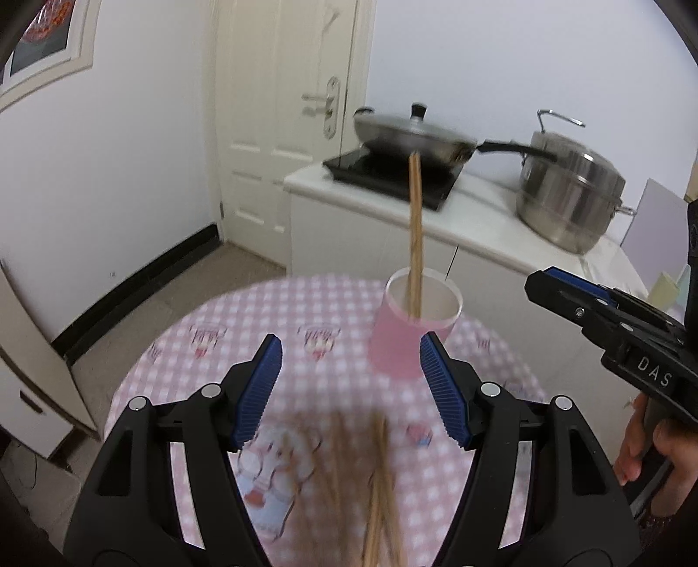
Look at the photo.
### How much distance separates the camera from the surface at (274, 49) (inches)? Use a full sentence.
Measured from the camera, the surface at (274, 49) is 32.7 in away.

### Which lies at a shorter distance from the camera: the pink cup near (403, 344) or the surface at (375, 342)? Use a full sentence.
Between the pink cup near (403, 344) and the surface at (375, 342), the one closer to the camera is the pink cup near (403, 344).

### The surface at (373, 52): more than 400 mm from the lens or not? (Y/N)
Y

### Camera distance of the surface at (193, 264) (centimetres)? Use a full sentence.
From the viewpoint of this photo, the surface at (193, 264) is 145.3 cm away.

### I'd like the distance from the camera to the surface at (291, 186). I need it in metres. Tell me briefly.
The depth of the surface at (291, 186) is 0.564 m.

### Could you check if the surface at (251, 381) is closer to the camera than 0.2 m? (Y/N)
Y

